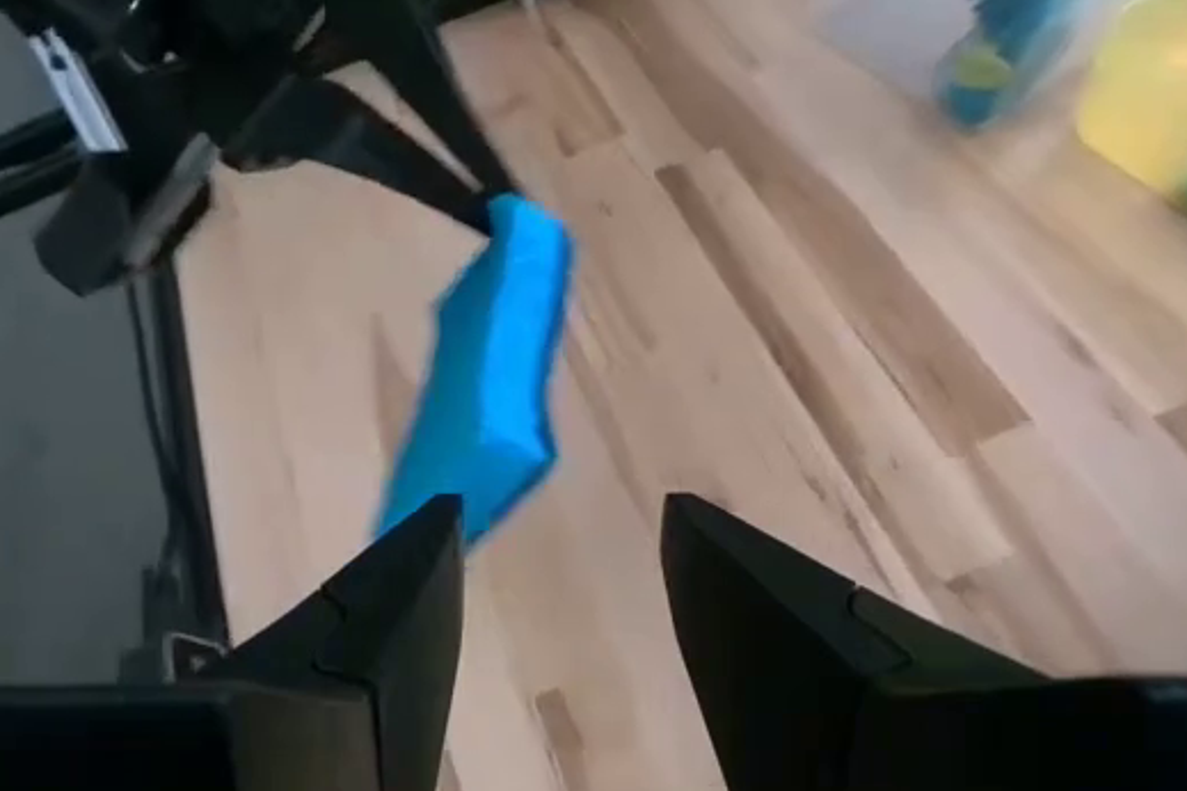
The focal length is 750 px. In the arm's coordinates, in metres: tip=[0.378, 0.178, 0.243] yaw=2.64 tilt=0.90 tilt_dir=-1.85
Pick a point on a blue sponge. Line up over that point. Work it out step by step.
Blue sponge: at (481, 442)
Where the gripper would land: (688, 709)
Offset right in the image ≈ -0.021 m
Offset up in the image ≈ 0.024 m
Image right, in the arm's axes = (cos(yaw), sin(yaw)) = (cos(2.64), sin(2.64)) = (-0.877, 0.481)
Image up, in the arm's axes = (-sin(yaw), cos(yaw)) = (-0.481, -0.877)
Move = offset right × image right + offset up × image up = -0.021 × (-0.877, 0.481) + 0.024 × (-0.481, -0.877) = (0.007, -0.031) m
Target = tip + move = (0.378, 0.178) + (0.007, -0.031) = (0.385, 0.147) m
Distance to move = √(0.007² + (-0.031)²) = 0.032 m
Lined up to begin with (within 0.02 m)? 0.032 ≥ 0.02, so no
